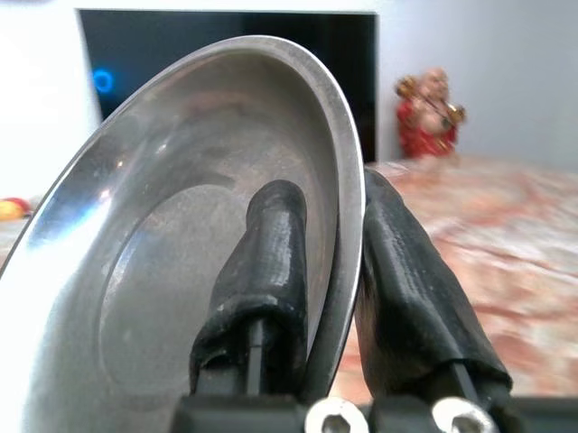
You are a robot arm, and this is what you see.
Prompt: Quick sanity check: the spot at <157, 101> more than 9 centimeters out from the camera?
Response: yep

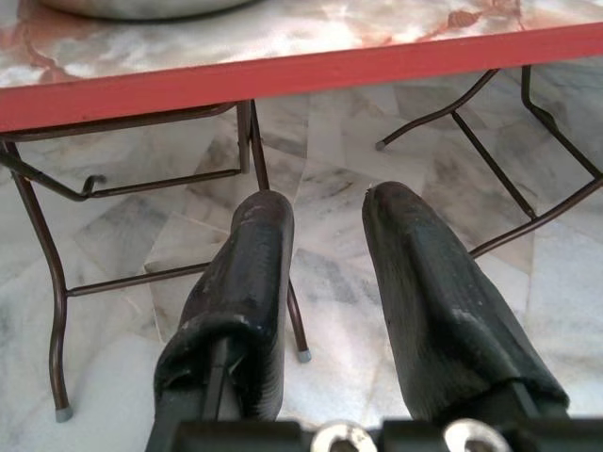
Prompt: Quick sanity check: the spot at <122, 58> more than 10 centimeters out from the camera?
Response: yep

